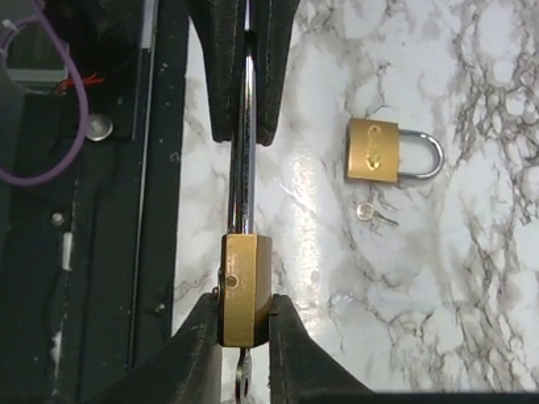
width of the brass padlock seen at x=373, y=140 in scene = 5.8 cm.
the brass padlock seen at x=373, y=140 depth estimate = 52.3 cm.
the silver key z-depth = 52.0 cm.
